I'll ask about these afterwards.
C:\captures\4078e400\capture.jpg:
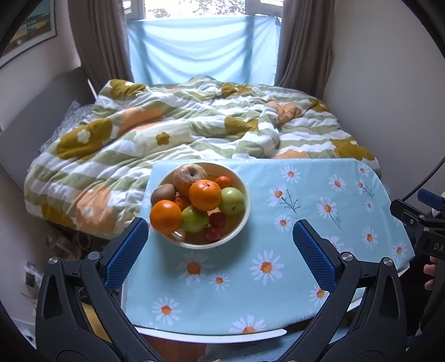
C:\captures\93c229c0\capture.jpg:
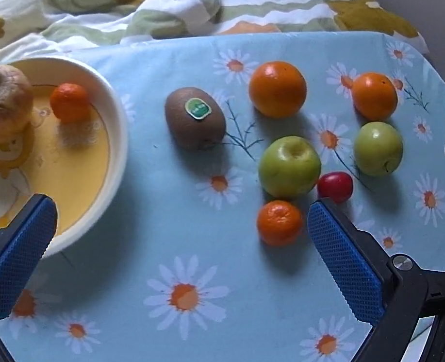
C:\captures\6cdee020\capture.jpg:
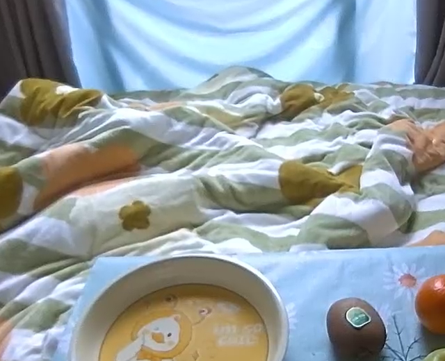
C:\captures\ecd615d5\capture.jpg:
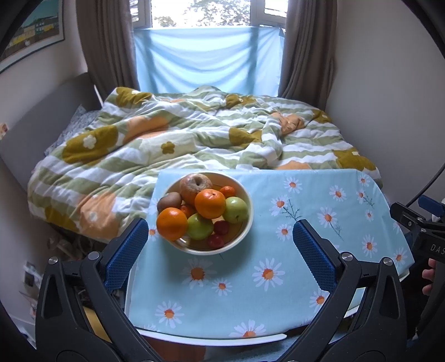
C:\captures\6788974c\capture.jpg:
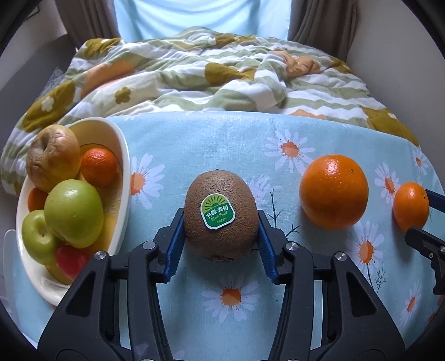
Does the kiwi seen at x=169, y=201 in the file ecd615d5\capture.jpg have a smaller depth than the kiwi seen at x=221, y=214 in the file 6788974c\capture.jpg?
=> nope
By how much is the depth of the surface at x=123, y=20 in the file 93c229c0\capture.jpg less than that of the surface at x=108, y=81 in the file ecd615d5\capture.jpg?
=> 21.2 inches
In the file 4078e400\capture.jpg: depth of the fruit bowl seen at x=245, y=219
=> 11.9 inches
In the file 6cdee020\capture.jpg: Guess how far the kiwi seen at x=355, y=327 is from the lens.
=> 12.9 inches
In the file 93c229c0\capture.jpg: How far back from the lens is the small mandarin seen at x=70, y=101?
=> 8.9 inches
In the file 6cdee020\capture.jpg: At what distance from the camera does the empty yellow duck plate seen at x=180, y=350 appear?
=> 14.6 inches
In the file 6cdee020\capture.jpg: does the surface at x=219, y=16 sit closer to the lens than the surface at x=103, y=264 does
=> nope
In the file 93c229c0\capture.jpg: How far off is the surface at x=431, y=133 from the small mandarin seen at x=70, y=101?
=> 17.2 inches
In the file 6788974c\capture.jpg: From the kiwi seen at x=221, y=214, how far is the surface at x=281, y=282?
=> 2.0 inches
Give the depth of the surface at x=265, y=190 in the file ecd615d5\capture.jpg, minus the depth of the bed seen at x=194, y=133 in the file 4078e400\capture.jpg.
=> -14.4 inches
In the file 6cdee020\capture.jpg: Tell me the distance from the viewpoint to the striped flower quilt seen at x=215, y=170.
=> 37.0 inches
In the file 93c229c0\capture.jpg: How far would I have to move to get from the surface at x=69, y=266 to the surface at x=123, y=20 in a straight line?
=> 21.6 inches
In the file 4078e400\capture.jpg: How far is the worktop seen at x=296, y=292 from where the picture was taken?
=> 9.2 inches
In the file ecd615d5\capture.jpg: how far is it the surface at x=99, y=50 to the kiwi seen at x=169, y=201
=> 58.3 inches
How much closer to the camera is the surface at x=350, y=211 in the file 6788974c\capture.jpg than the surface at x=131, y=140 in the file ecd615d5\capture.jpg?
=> 27.9 inches
